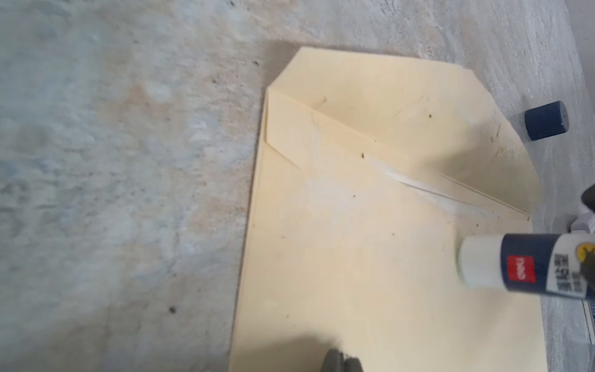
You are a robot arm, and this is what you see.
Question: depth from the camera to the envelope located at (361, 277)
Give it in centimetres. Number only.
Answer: 10.8

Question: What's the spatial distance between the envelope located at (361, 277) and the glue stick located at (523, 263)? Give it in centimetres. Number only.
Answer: 7.5

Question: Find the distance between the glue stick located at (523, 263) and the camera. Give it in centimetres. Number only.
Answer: 12.0

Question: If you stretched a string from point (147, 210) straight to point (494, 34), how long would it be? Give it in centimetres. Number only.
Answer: 27.0

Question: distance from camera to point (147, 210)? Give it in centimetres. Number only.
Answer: 7.8

